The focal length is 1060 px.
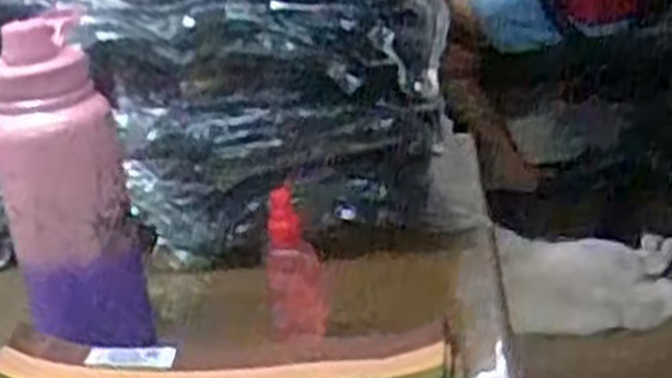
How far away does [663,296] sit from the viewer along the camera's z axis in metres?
2.26

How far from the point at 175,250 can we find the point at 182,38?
0.21 metres

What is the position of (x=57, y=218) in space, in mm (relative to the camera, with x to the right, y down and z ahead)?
(-200, 21, 752)

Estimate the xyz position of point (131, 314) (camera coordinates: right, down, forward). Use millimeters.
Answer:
(-154, 94, 790)

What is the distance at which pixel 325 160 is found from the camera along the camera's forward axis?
35.41 inches

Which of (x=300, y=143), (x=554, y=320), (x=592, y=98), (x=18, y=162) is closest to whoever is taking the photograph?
(x=18, y=162)

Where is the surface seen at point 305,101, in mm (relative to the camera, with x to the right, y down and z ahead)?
(-25, -71, 857)

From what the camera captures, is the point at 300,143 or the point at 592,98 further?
the point at 592,98

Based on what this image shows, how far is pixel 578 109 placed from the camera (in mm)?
2877

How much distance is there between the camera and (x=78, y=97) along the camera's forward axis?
768mm

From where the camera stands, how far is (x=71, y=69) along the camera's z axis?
29.91 inches

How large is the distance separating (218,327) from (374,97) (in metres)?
0.29

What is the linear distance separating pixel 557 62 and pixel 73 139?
6.781ft

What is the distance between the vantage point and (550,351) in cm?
225.2

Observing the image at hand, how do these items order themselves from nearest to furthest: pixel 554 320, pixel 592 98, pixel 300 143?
pixel 300 143 → pixel 554 320 → pixel 592 98

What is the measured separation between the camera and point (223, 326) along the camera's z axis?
1006 mm

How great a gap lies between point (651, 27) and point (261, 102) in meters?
1.93

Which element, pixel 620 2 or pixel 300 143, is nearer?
pixel 300 143

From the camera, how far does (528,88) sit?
8.933 feet

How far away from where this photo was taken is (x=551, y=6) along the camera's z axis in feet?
8.05

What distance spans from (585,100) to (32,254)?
2.29 metres

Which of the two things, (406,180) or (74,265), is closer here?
(74,265)

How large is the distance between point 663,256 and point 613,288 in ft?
0.80
